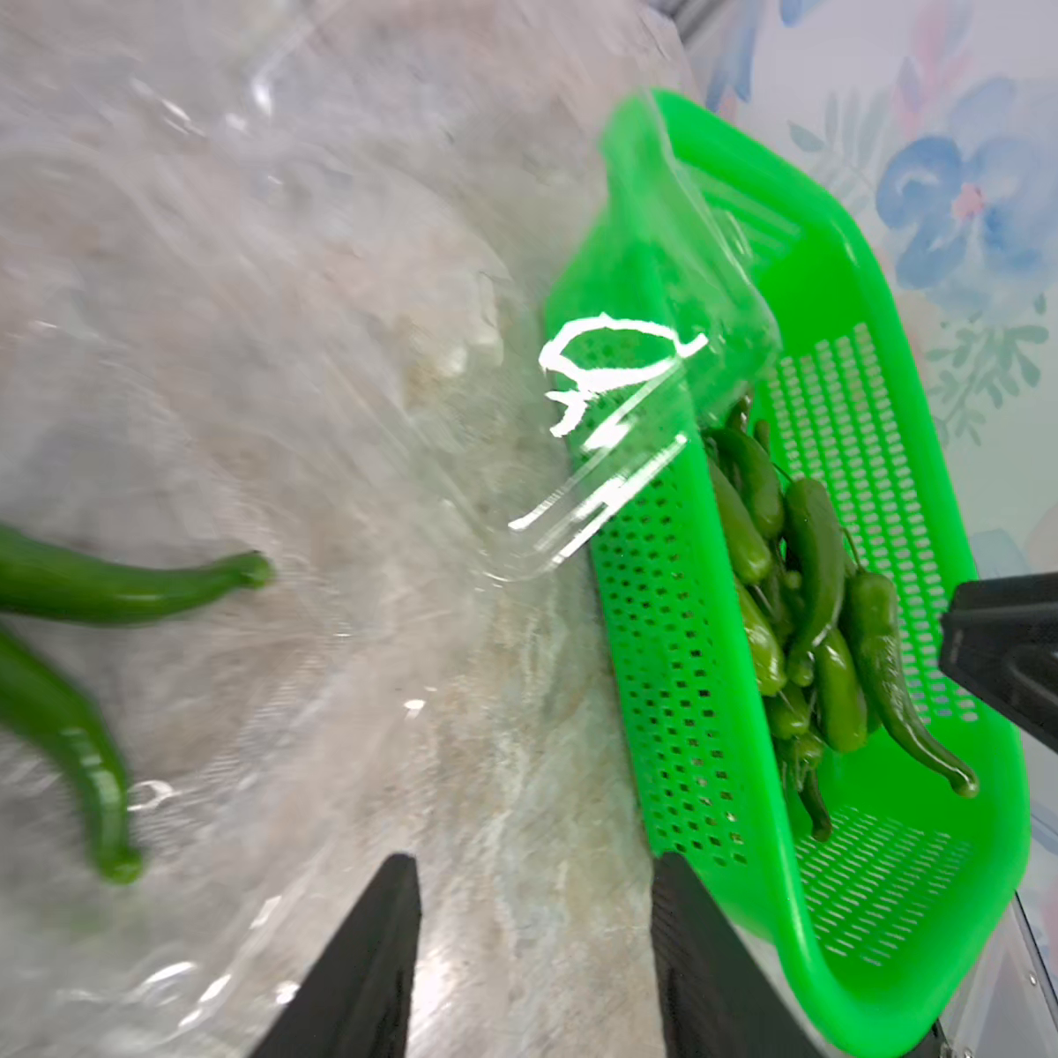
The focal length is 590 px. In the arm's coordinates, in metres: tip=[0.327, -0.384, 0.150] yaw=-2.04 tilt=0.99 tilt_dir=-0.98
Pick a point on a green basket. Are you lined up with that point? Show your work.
Green basket: at (876, 909)
Going straight down, the gripper lands at: (293, 822)
Error right in the picture ~ 0.250 m
Error up in the picture ~ -0.042 m
Picture right, in the arm's axes = (cos(yaw), sin(yaw)) = (cos(-2.04), sin(-2.04)) = (-0.452, -0.892)
Picture up, in the arm's axes = (-sin(yaw), cos(yaw)) = (0.892, -0.452)
Move = error right * picture right + error up * picture up = 0.250 * (-0.452, -0.892) + (-0.042) * (0.892, -0.452) = (-0.150, -0.204) m
New position = tip + move = (0.327, -0.384) + (-0.150, -0.204) = (0.177, -0.588) m
Distance to move = sqrt((-0.150)**2 + (-0.204)**2) = 0.253 m
Lined up (within 0.02 m)? 0.253 >= 0.02, so no
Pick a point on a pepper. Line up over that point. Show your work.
Pepper: at (870, 622)
Going straight down, the gripper lands at: (293, 822)
Error right in the picture ~ 0.226 m
Error up in the picture ~ 0.075 m
Picture right, in the arm's axes = (cos(yaw), sin(yaw)) = (cos(-2.04), sin(-2.04)) = (-0.452, -0.892)
Picture up, in the arm's axes = (-sin(yaw), cos(yaw)) = (0.892, -0.452)
Move = error right * picture right + error up * picture up = 0.226 * (-0.452, -0.892) + 0.075 * (0.892, -0.452) = (-0.035, -0.235) m
New position = tip + move = (0.327, -0.384) + (-0.035, -0.235) = (0.292, -0.619) m
Distance to move = sqrt((-0.035)**2 + (-0.235)**2) = 0.238 m
Lined up to begin with (within 0.02 m)? 0.238 >= 0.02, so no
